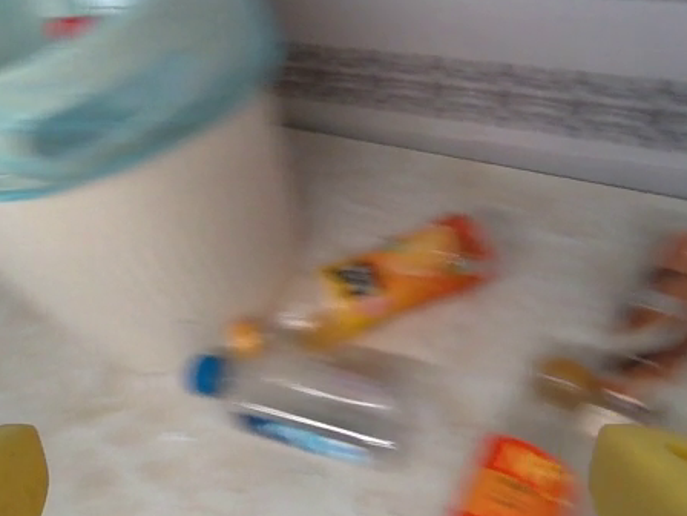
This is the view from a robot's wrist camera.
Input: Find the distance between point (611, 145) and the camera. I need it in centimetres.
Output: About 53 centimetres from the camera.
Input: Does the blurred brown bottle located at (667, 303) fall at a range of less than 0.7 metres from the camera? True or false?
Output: True
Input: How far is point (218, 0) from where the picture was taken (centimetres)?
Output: It's roughly 30 centimetres from the lens.
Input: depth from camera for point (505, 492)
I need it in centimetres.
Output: Somewhere near 35 centimetres.
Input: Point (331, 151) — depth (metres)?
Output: I'd estimate 0.62 metres.
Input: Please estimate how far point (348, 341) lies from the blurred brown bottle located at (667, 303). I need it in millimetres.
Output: The distance is about 219 millimetres.
